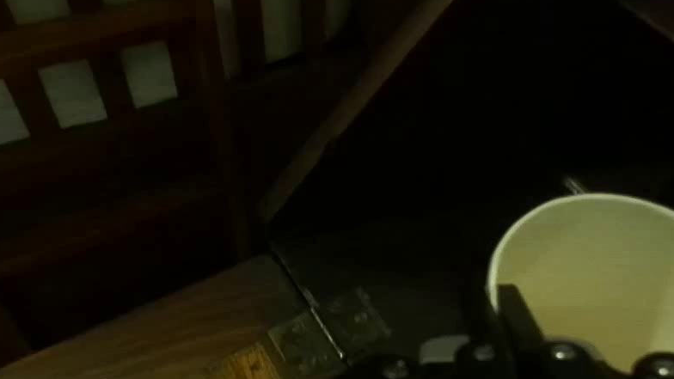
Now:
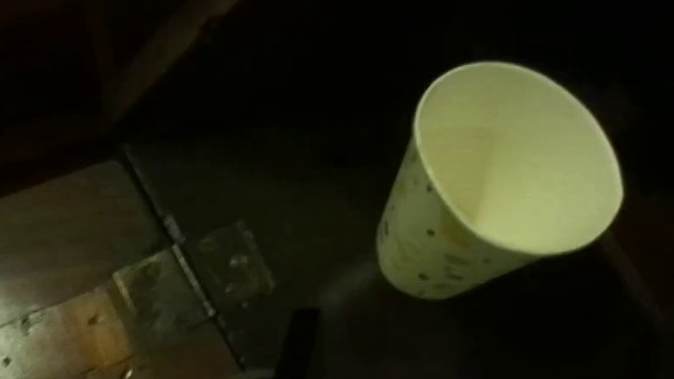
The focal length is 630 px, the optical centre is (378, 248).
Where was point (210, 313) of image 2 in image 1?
[340, 355]
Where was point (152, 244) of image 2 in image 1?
[295, 309]
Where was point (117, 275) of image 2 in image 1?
[270, 332]
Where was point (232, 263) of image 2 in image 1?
[356, 319]
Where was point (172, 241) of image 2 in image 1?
[309, 306]
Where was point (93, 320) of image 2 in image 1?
[254, 366]
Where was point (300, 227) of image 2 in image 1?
[407, 289]
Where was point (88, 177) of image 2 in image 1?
[245, 268]
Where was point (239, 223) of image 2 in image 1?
[359, 290]
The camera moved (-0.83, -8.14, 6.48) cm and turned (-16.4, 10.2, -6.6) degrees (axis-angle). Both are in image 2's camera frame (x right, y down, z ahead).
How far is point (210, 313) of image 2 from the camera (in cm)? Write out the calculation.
Same point in image 1: (340, 355)
Lens distortion: small
Corrected for the turn = (340, 355) rotated by (16.4, -10.2, 6.6) degrees = (223, 162)
Disparity in y = 162 - 313 = -151 px
Pixels from centre = 162 - 248 = -86 px
Depth = (focal length · move down - pixels from centre · move ahead) / disparity = (630 · (-8.14) - (-86) · 6.48) / (-151) = (-5128.2 - (-557.28)) / (-151) = -4570.92 / (-151) = 30.3 cm
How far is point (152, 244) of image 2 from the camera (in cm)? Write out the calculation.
Same point in image 1: (295, 309)
Lens distortion: small
Corrected for the turn = (295, 309) rotated by (16.4, -10.2, 6.6) degrees = (178, 108)
Disparity in y = 108 - 244 = -136 px
Pixels from centre = 108 - 248 = -140 px
Depth = (focal length · move down - pixels from centre · move ahead) / disparity = (630 · (-8.14) - (-140) · 6.48) / (-136) = (-5128.2 - (-907.2)) / (-136) = -4221 / (-136) = 31.0 cm
